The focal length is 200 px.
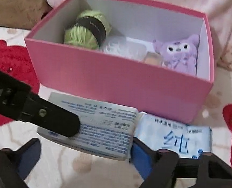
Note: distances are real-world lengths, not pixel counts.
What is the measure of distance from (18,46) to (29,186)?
1.118ft

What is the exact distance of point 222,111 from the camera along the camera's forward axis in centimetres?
33.8

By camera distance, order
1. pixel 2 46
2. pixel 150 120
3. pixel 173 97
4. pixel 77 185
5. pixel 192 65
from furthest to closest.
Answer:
pixel 2 46, pixel 192 65, pixel 150 120, pixel 173 97, pixel 77 185

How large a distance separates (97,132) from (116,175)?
0.140m

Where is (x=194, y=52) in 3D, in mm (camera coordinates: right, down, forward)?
(160, -82, 379)

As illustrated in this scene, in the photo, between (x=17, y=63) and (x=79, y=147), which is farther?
(x=17, y=63)

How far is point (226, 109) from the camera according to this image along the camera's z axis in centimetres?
34.0

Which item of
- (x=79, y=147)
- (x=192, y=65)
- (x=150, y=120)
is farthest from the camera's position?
(x=192, y=65)

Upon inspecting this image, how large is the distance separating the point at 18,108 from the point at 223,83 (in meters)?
0.408

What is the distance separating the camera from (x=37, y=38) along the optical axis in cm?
31.8

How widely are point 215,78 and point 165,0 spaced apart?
200 mm

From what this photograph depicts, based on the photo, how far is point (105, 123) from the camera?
0.149m

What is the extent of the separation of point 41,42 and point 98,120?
186mm

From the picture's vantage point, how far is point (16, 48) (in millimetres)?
431

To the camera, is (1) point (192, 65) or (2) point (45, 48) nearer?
(2) point (45, 48)

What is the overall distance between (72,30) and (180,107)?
244mm

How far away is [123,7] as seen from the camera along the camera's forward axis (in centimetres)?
41.0

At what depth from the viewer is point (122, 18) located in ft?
1.427

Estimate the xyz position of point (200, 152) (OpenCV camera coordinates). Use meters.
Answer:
(0.126, 0.084, 0.267)

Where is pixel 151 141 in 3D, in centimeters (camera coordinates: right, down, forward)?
(5.3, 6.9, 28.3)

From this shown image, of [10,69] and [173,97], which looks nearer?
[173,97]

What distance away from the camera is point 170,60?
1.269 feet

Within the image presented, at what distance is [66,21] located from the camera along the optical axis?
398 mm
